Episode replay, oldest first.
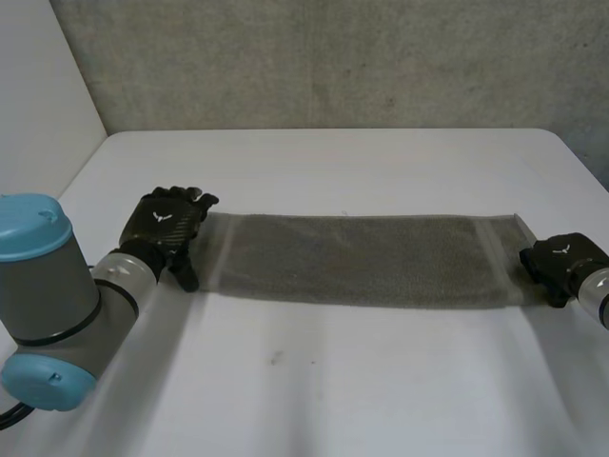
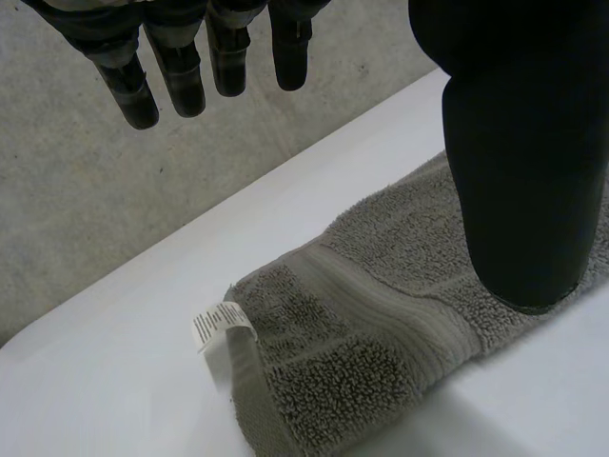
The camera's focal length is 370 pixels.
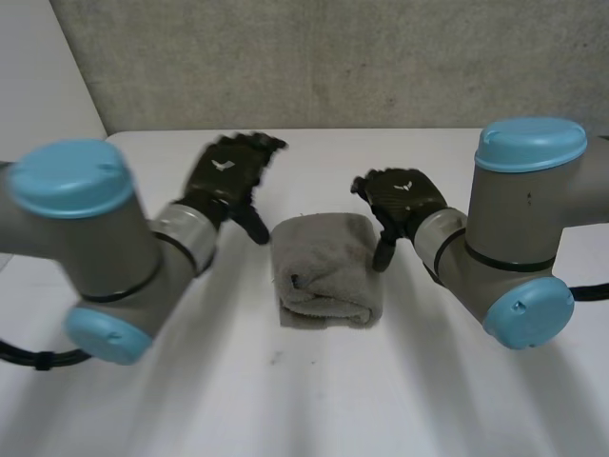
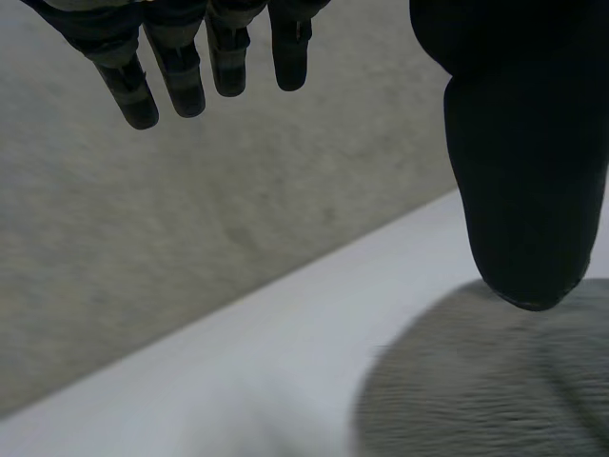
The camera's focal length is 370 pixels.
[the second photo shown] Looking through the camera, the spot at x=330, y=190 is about 0.47 metres away.
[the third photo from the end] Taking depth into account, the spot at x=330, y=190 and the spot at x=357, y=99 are 0.34 metres apart.
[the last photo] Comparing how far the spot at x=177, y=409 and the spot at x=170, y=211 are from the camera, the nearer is the spot at x=177, y=409.
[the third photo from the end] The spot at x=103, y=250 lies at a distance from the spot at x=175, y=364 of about 0.39 metres.
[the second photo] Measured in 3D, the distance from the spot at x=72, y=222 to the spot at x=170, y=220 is 0.15 metres.
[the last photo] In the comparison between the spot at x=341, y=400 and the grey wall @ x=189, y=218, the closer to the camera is the spot at x=341, y=400.
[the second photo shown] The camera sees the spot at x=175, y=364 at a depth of 0.31 metres.
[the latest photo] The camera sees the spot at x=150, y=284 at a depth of 0.60 metres.
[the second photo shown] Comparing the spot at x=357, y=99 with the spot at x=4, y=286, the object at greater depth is the spot at x=357, y=99.
